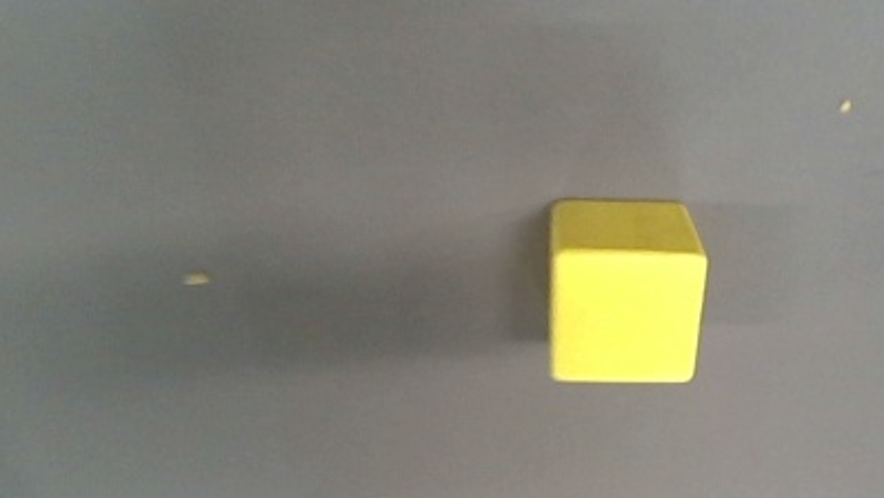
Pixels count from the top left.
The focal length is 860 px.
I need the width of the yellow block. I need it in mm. ~47mm
